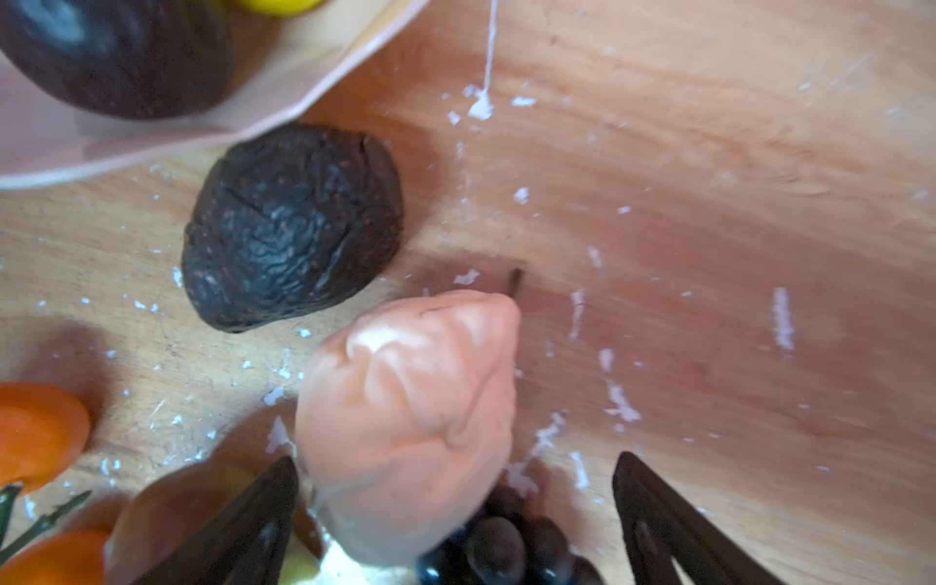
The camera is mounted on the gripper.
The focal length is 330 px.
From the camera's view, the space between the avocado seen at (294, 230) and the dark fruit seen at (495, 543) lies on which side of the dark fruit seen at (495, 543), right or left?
Left.

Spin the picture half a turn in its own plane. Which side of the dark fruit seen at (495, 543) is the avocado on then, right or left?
Right.

